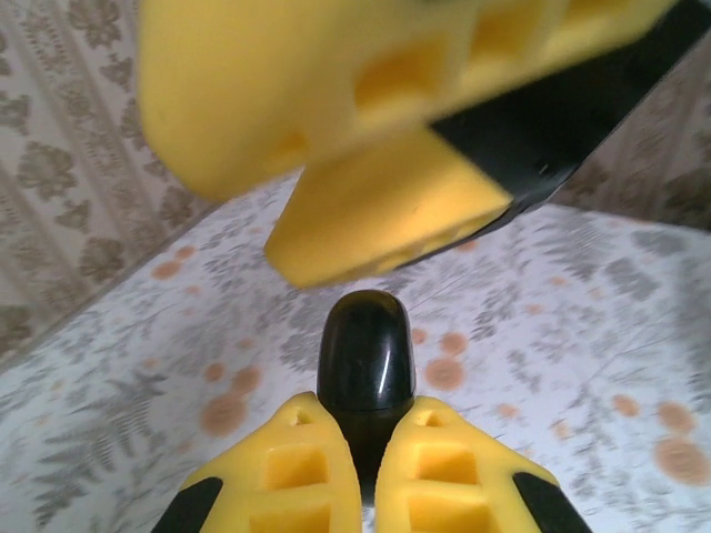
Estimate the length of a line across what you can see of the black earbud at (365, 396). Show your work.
Actual span ≈ 1.9 cm
Edges: (318, 396), (413, 396)
Apparent span = 413 - 318 = 95 px
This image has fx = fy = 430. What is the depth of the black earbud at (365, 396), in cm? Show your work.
Depth = focal length × actual span / apparent span = 430 × 1.9 / 95 = 8.6 cm
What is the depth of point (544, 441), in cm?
37.0
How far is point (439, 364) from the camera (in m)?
0.441
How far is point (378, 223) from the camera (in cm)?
11.1
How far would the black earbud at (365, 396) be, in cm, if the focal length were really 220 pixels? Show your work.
Depth = focal length × actual span / apparent span = 220 × 1.9 / 95 = 4.4 cm
